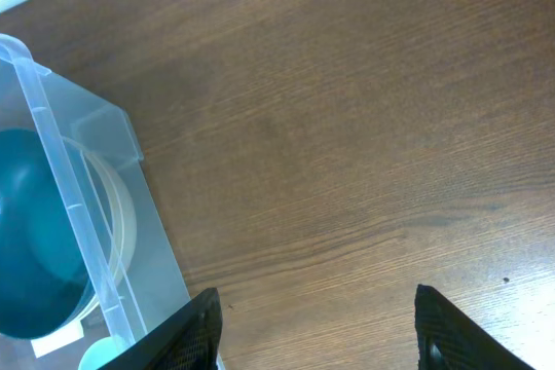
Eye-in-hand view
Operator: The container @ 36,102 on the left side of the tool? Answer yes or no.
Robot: Yes
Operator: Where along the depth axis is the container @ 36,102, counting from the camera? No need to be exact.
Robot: 10 inches
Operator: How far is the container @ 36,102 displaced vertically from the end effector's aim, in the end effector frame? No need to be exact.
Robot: Up: 1 inch
